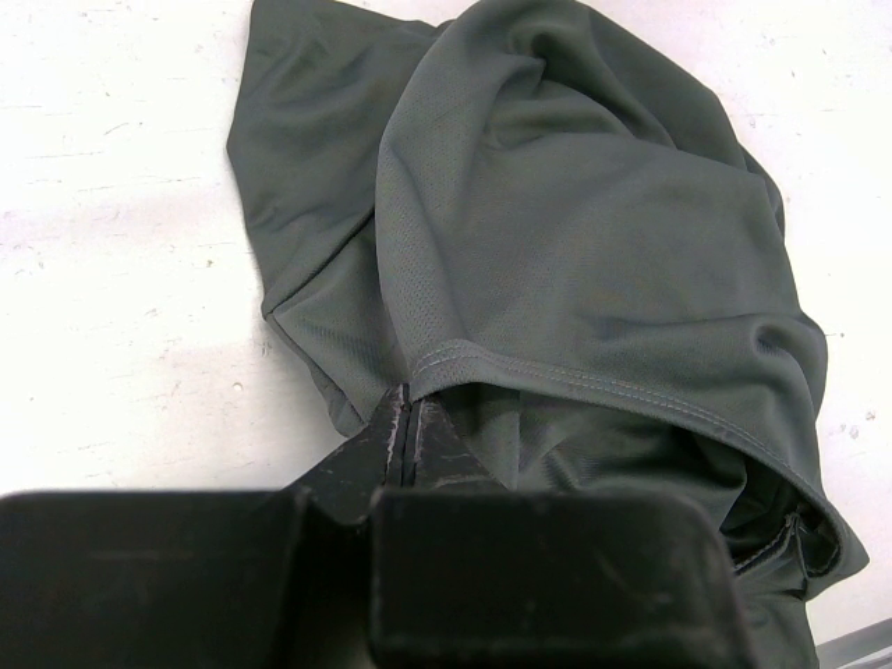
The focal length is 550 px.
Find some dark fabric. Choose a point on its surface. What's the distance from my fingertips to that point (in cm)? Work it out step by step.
Where the fingertips would meet: at (415, 401), depth ≈ 14.9 cm
Dark fabric: at (509, 216), depth ≈ 23.0 cm
Forward = object depth − fingertip depth = 23.0 − 14.9 = 8.1 cm
Right of the fingertips ≈ 3.6 cm
Down from the fingertips ≈ -6.9 cm
Total distance = √(forward² + right² + down²) = √(8.1² + 3.6² + (-6.9)²) = 11.2 cm
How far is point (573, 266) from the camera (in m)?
0.223
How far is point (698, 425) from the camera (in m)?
0.190
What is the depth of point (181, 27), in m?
0.249
